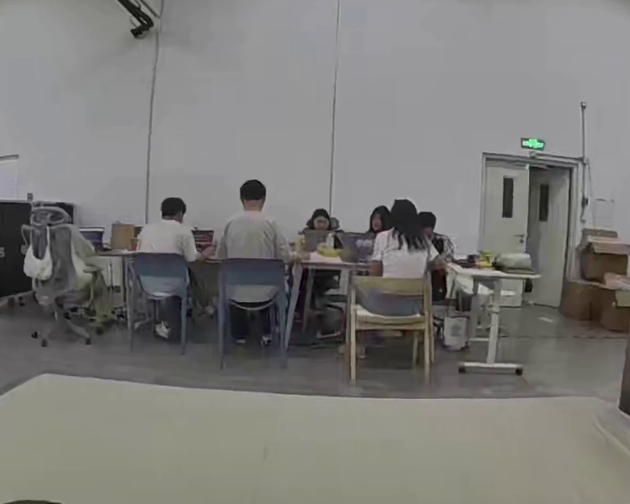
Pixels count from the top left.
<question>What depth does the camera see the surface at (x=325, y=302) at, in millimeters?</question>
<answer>4660 millimeters.</answer>
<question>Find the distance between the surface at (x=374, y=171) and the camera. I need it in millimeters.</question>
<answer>5962 millimeters.</answer>
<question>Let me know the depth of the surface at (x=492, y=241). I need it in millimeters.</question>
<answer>6040 millimeters.</answer>
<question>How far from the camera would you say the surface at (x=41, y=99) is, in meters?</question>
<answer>6.122 meters.</answer>
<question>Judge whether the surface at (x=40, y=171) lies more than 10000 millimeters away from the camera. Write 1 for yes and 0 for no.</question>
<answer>0</answer>
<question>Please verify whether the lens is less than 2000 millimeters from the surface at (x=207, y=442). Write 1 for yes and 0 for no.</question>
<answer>1</answer>
